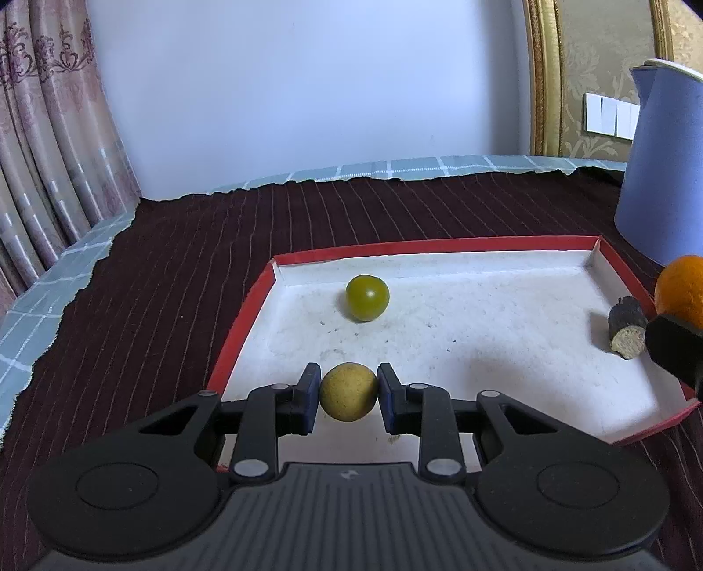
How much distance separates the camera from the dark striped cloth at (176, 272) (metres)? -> 0.362 metres.
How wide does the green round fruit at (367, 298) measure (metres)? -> 0.034 metres.
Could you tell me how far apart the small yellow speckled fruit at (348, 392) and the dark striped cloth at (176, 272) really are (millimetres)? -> 323 millimetres.
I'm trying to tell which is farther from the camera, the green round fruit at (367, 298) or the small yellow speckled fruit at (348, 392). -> The green round fruit.
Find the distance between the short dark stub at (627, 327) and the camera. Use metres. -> 0.164 metres.
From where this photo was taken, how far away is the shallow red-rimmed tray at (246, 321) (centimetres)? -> 23.5 centimetres.
